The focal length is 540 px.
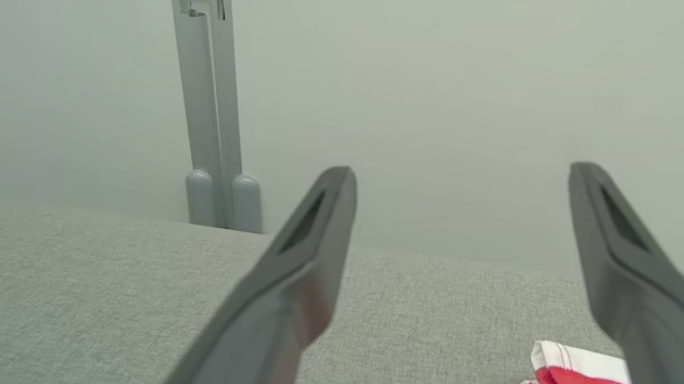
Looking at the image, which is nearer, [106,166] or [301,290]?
[301,290]

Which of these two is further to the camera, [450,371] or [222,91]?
[222,91]

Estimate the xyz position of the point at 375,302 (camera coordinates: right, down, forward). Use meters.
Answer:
(0.027, 0.083, 0.417)

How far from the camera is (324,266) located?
9.4 centimetres

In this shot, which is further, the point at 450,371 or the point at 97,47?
the point at 97,47

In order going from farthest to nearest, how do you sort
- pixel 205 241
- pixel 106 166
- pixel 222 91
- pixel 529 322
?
pixel 106 166 → pixel 222 91 → pixel 205 241 → pixel 529 322

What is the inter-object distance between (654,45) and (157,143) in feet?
2.294

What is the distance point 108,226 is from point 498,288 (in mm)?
338

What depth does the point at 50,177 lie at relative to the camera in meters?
0.908

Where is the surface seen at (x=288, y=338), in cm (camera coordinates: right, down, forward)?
(-0.7, 2.1, 8.3)

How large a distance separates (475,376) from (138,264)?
0.881 ft

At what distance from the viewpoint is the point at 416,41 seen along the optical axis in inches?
26.30

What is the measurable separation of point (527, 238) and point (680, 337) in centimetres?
74.7

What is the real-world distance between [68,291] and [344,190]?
0.370 metres

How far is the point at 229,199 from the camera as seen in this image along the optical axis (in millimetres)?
861

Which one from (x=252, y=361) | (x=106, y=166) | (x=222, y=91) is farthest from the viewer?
(x=106, y=166)

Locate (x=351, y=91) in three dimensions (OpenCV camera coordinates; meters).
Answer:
(0.014, -0.134, 0.725)

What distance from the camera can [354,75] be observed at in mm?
712

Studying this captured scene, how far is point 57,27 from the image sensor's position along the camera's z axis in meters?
0.778

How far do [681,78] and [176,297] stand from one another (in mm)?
614

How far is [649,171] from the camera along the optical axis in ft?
2.228

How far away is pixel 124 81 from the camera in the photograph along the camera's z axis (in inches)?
31.44

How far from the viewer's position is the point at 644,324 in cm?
7.2
